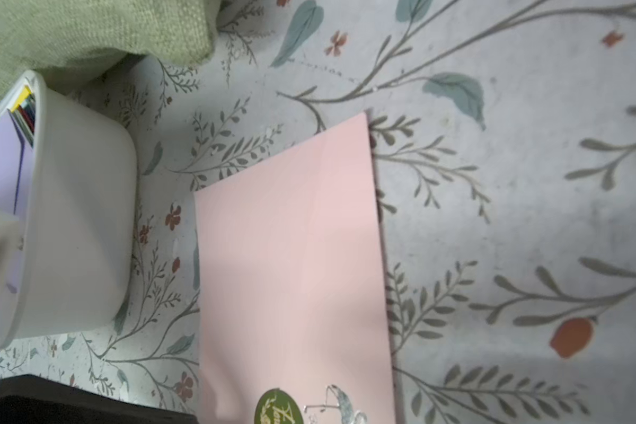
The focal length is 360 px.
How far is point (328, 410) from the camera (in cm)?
13.9
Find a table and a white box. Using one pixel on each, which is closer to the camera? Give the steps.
Table: at (568, 175), depth ≈ 9.8 cm
White box: at (85, 218), depth ≈ 21.1 cm
Depths: 9.8 < 21.1
Closer: table
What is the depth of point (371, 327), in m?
0.131
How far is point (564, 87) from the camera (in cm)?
10.1
